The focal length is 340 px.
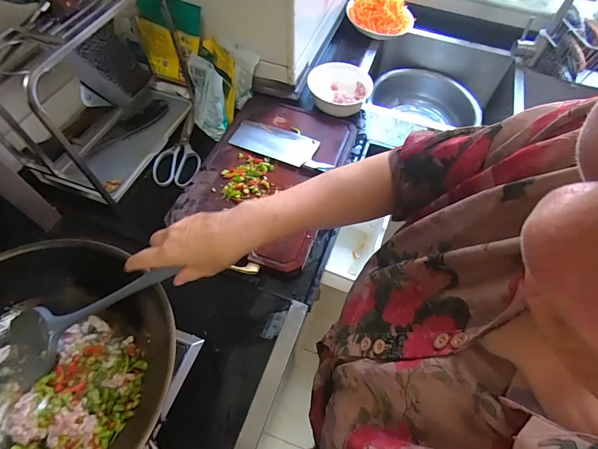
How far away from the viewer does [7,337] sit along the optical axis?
48.0cm

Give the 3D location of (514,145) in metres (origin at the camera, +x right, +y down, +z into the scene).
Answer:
(0.174, -0.063, 0.266)

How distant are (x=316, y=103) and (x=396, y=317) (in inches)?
23.71

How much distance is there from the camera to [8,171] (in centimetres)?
56.0

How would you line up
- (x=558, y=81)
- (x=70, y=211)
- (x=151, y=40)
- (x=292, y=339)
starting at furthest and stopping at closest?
1. (x=558, y=81)
2. (x=151, y=40)
3. (x=70, y=211)
4. (x=292, y=339)

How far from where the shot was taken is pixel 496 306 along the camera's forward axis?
0.213 meters

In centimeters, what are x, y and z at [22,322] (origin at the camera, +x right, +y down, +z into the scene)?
(-37.9, 13.5, 49.2)

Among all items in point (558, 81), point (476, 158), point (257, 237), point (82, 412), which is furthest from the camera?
point (558, 81)

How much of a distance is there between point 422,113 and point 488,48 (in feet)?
0.815

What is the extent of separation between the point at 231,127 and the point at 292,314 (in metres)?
0.437

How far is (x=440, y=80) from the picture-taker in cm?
106.1

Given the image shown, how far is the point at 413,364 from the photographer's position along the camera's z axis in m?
0.248

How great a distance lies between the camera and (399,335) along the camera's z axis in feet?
0.924

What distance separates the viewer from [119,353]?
1.564ft

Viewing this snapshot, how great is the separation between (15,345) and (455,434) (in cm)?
56.1

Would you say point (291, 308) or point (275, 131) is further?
point (275, 131)

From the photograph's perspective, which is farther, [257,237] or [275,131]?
[275,131]

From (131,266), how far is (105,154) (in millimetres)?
447

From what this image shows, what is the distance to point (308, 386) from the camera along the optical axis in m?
1.192

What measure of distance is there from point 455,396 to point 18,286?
60.2cm

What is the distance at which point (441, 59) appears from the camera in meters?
1.031

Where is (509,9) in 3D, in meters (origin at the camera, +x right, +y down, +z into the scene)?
(0.621, -0.630, 0.972)

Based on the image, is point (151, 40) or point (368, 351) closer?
point (368, 351)
